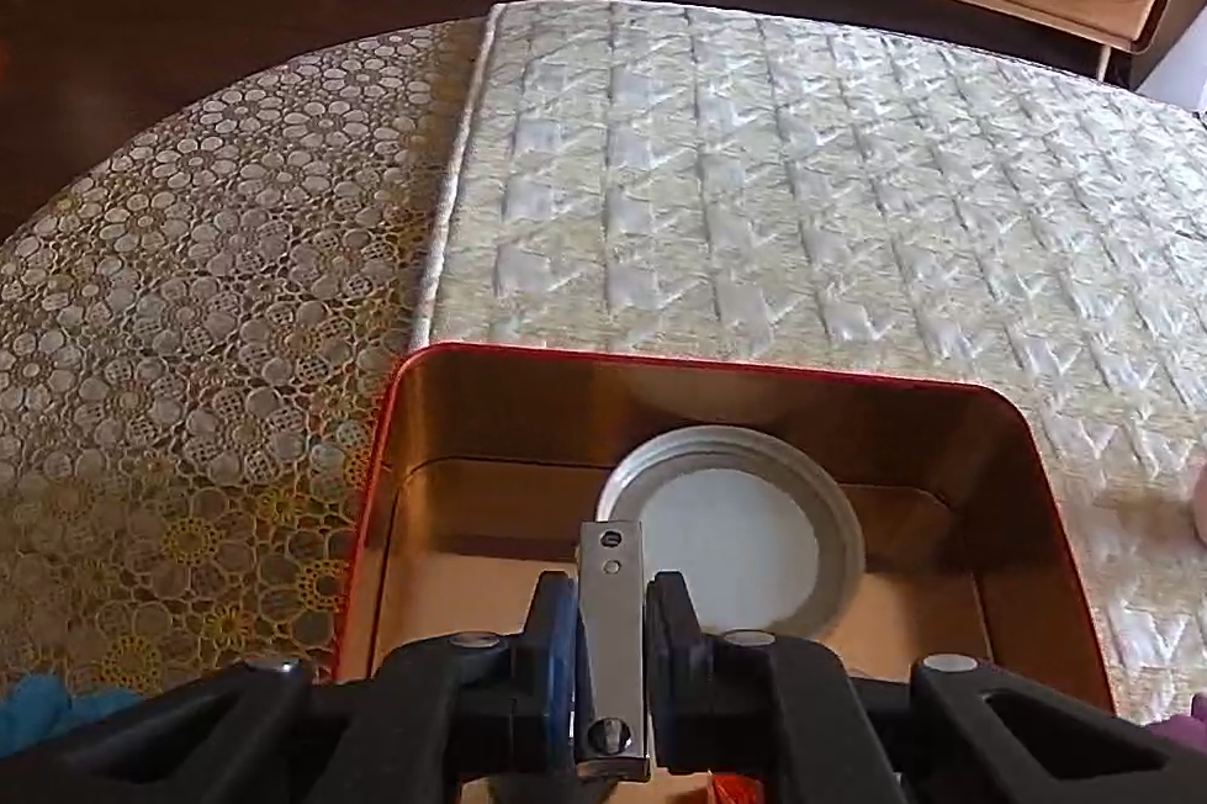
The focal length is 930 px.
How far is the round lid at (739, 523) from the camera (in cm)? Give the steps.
Physical size ≈ 7.3 cm
Endpoints: (657, 438), (835, 622)
Size in the image = sqrt((835 - 657)^2 + (622 - 438)^2) = 256 px
Distance = focal length * physical size / size in the image = 930 * 7.3 / 256 = 26.5 cm
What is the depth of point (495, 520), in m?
0.275
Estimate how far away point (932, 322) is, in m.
0.367
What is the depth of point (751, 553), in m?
0.251
